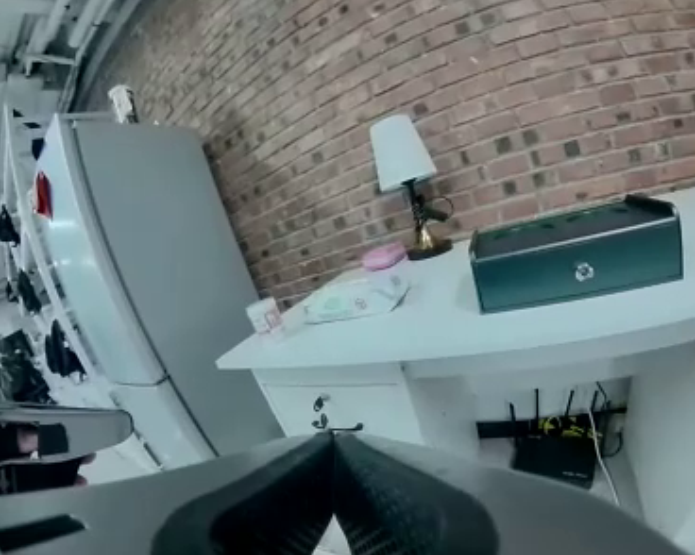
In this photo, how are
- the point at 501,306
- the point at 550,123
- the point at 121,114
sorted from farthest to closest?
the point at 121,114, the point at 550,123, the point at 501,306

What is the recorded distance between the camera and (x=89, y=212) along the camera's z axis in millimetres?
628

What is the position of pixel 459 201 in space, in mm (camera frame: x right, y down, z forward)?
(343, -234, 830)

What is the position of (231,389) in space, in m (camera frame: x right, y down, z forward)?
(-0.421, 0.411, 0.942)

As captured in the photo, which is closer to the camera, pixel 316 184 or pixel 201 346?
pixel 201 346

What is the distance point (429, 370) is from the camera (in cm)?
40.7

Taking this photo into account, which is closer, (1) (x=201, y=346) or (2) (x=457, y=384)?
(2) (x=457, y=384)

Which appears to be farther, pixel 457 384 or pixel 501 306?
pixel 457 384

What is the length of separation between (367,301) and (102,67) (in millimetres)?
2436

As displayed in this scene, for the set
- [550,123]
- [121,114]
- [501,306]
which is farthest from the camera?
[121,114]

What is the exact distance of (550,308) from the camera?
29.5cm

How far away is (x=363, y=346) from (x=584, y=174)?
31.71 inches

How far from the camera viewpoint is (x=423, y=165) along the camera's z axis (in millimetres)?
724

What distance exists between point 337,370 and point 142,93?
1.811m

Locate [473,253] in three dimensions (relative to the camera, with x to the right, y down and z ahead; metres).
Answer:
(0.156, -0.030, 0.340)

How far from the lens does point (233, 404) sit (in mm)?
931

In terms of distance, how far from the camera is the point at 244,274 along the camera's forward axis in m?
1.146

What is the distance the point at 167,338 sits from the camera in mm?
776

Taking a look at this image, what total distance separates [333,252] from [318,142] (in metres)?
0.399

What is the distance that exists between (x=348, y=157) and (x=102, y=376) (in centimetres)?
134.5

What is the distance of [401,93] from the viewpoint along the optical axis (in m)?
0.792

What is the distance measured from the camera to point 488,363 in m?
0.364

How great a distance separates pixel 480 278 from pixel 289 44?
3.507 feet
